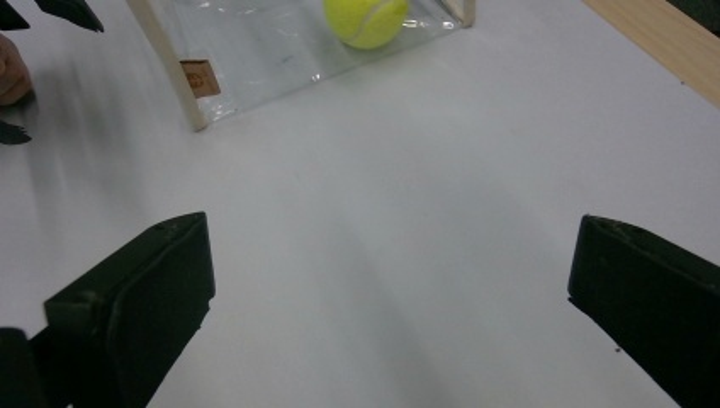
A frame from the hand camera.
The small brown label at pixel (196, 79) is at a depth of 24.3 cm.
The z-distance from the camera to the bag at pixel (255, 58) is 31.0 cm.
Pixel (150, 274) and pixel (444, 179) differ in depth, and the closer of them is pixel (150, 274).
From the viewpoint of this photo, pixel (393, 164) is 25.9 cm away.
